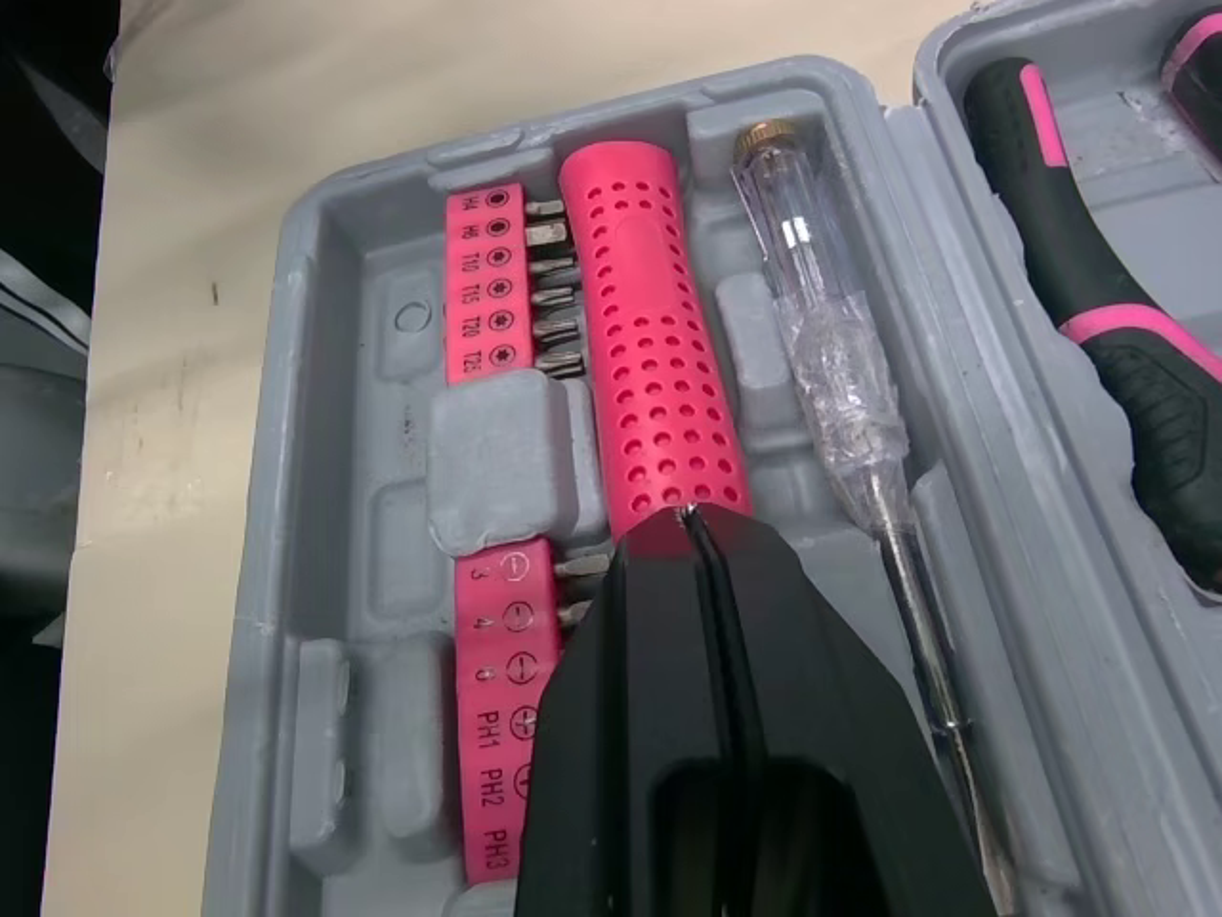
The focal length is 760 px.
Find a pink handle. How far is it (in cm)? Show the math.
Position in the image: (659, 363)
Edges: (587, 346), (702, 321)
Span in pixels = √((702 - 587)² + (346 - 321)²) = 118 px
Actual span ≈ 2.0 cm
Distance from the camera = focal length · actual span / span in pixels = 760 · 2.0 / 118 = 12.9 cm
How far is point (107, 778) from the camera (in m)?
0.131
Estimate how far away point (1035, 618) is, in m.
0.101
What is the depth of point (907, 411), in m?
0.122
